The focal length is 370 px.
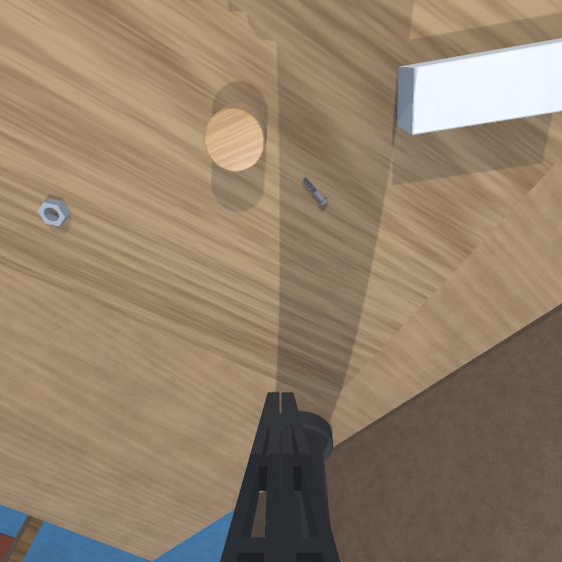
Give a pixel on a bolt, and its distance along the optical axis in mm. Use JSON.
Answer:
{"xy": [315, 192], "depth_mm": 298}

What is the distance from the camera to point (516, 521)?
0.431 m

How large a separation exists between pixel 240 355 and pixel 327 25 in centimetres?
30.5

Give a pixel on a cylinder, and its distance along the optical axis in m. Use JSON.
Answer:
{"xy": [236, 136], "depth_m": 0.247}

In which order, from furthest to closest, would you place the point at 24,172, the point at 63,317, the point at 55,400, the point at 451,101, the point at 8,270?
the point at 55,400, the point at 63,317, the point at 8,270, the point at 24,172, the point at 451,101

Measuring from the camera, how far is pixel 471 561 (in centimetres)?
44.2

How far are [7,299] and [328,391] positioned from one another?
352 millimetres

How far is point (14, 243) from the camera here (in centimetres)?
33.3

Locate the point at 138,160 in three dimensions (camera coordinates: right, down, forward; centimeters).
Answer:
(-11.4, -9.7, 29.3)

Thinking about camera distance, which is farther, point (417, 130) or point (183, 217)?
point (183, 217)

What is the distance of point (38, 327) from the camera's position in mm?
385

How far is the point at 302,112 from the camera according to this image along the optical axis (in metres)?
0.273

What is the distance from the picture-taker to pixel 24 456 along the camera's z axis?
19.76 inches

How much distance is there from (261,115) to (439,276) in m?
0.213

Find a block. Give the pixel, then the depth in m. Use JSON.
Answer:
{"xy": [481, 87], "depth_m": 0.227}

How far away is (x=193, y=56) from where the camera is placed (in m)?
0.255

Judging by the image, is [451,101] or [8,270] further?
[8,270]

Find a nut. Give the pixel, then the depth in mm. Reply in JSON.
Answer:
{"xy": [50, 216], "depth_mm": 314}

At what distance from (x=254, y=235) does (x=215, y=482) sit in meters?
0.393

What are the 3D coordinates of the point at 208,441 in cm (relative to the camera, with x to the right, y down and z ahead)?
(-9.5, 20.9, 47.8)

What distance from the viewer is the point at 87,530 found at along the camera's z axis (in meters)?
0.605
